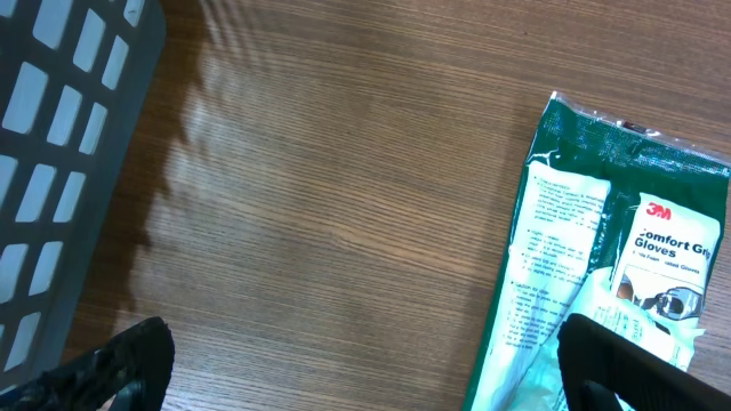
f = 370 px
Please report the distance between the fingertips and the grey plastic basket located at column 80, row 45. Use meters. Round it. It measures 0.18 meters.
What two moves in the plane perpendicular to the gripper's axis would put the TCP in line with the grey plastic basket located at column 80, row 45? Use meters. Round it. Shift 0.13 meters left and 0.06 meters up.
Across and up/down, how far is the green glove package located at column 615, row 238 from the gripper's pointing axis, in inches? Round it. The gripper should go 6 inches right and 2 inches down.
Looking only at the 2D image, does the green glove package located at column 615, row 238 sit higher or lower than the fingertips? The green glove package located at column 615, row 238 is higher in the 2D image.
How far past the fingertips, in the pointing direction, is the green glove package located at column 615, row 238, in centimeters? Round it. About 13 centimeters.
